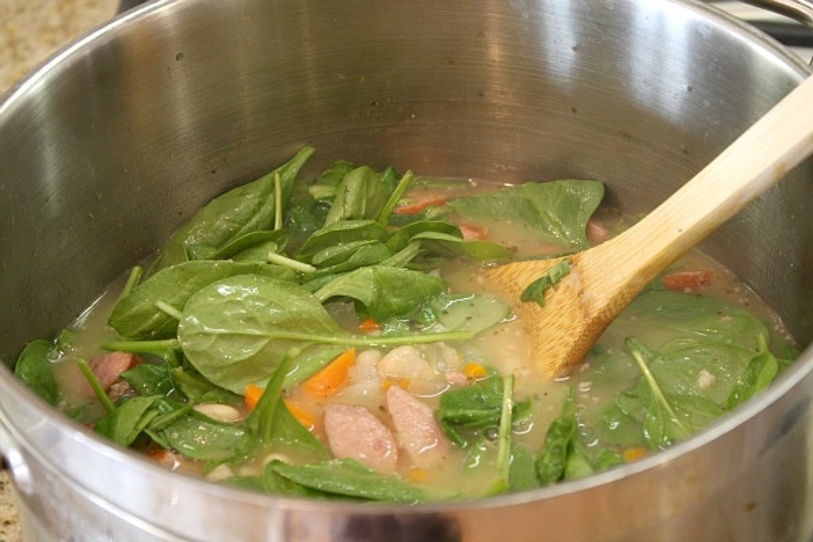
In camera coordinates, the sliced sausage at (416, 428) has a depth of five hundred forty-three millimetres.
The scene depth at the white bean at (405, 365) is five hundred sixty-seven millimetres.
Relative to the camera, the green spinach leaf at (357, 481) sits at a depth of four hundred eighty-eight millimetres.
The camera sees pixel (441, 7) at a depth of six hundred twenty-seven millimetres.
